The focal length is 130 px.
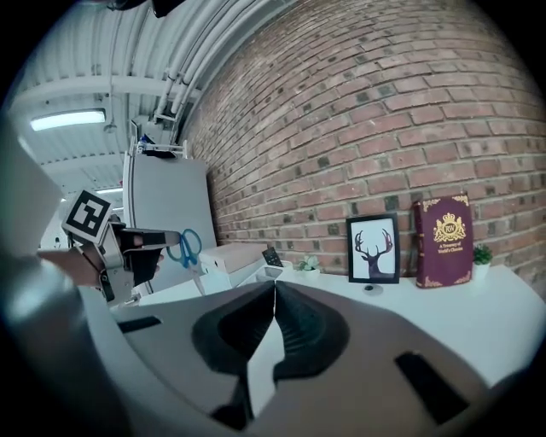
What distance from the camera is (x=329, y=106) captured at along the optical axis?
35.2 centimetres

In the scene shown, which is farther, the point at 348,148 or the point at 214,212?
the point at 214,212

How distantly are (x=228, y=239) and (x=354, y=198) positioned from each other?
0.829m

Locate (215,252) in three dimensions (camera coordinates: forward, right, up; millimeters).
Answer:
(599, -300, -165)

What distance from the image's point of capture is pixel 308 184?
1.517ft

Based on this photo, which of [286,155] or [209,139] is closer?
[286,155]

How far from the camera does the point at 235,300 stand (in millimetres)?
71

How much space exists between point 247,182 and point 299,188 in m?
0.321

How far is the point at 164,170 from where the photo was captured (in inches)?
25.06

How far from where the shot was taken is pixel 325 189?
1.393 feet

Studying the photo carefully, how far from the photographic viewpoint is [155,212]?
1.943 feet

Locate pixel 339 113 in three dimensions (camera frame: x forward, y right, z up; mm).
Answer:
(338, 220, 359)

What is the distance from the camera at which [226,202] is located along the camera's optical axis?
852 millimetres

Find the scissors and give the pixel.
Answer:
(186, 250)

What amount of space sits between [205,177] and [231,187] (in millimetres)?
281

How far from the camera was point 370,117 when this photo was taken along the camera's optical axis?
0.282 meters

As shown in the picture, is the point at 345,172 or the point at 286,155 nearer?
the point at 345,172

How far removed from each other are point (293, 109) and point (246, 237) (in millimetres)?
694
